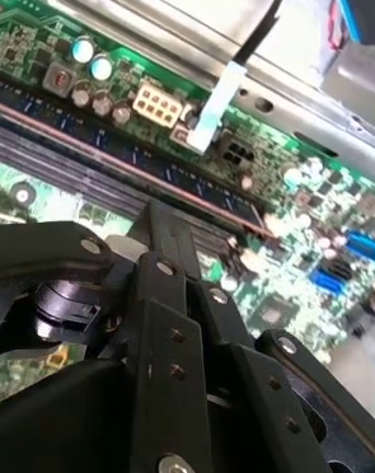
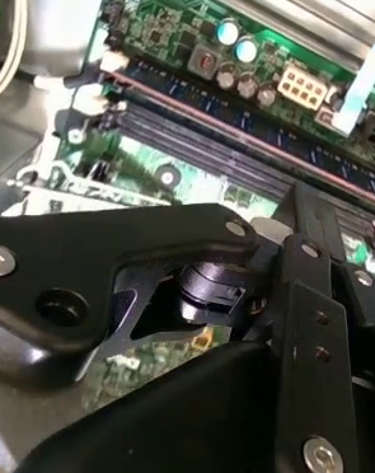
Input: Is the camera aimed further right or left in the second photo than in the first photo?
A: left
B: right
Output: A: left
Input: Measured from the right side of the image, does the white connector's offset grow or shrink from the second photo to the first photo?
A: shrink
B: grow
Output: B: grow
